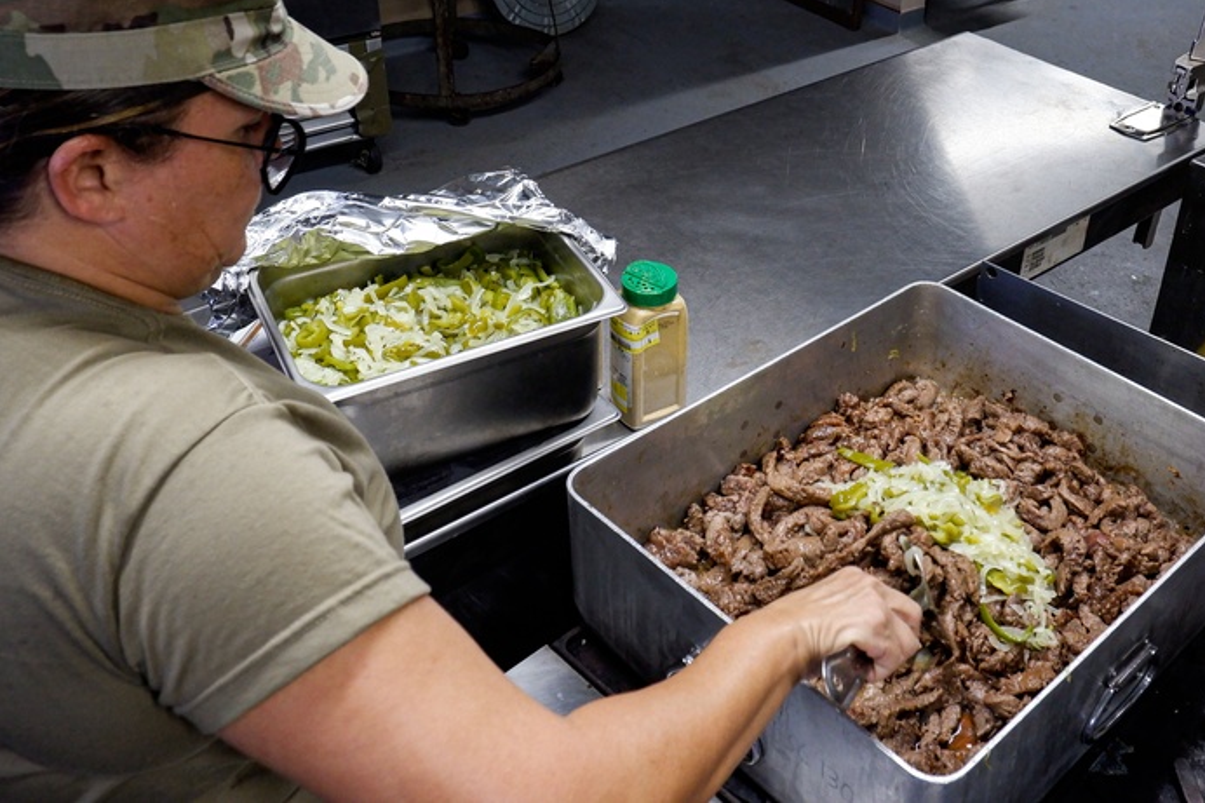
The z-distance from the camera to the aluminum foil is 1.35m.
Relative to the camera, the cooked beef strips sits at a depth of 1.15m.
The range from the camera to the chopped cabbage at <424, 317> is 1.32m.
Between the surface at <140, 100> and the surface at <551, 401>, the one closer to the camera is the surface at <140, 100>.
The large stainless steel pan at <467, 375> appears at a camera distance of 1.22m.
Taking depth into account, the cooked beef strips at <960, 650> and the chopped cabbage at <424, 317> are 0.54m apart.
